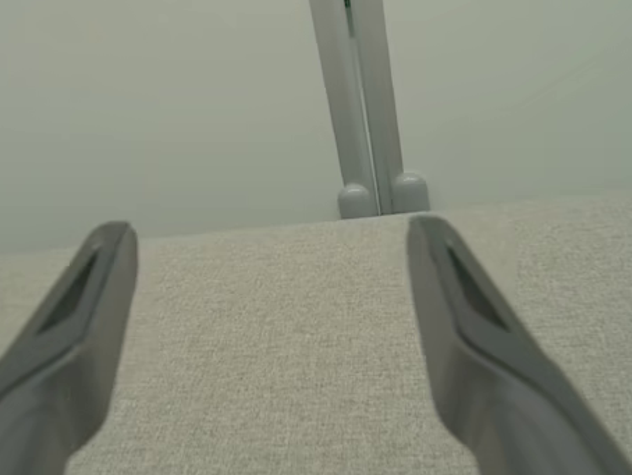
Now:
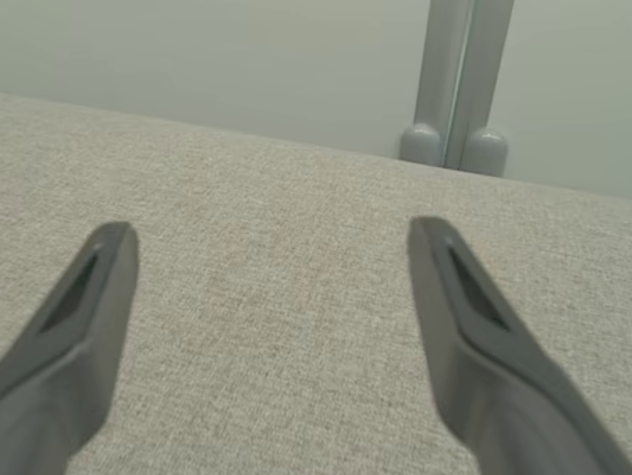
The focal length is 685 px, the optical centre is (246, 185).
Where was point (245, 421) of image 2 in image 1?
[231, 423]
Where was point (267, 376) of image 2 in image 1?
[241, 392]
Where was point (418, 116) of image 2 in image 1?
[346, 178]
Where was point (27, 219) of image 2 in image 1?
hidden
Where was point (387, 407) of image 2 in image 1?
[322, 388]
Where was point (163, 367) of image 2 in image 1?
[170, 406]
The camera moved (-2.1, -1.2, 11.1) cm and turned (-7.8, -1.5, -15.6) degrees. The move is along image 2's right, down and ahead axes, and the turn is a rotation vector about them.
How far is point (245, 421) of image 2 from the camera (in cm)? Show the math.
Same point in image 1: (231, 423)
Lens distortion: small
With the camera's turn undone = (231, 423) rotated by (7.8, 1.5, 15.6) degrees = (200, 314)
Shift in y = 314 - 421 = -107 px
Pixels from centre = 314 - 185 = 129 px
Depth = (focal length · move down - pixels from centre · move ahead) / shift = (685 · (-1.2) - 129 · 11.1) / (-107) = (-822 - 1431.9) / (-107) = -2253.9 / (-107) = 21.1 cm
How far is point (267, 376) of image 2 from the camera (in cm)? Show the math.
Same point in image 1: (241, 392)
Lens distortion: small
With the camera's turn undone = (241, 392) rotated by (7.8, 1.5, 15.6) degrees = (217, 288)
Shift in y = 288 - 376 = -88 px
Pixels from centre = 288 - 185 = 103 px
Depth = (focal length · move down - pixels from centre · move ahead) / shift = (685 · (-1.2) - 103 · 11.1) / (-88) = (-822 - 1143.3) / (-88) = -1965.3 / (-88) = 22.3 cm
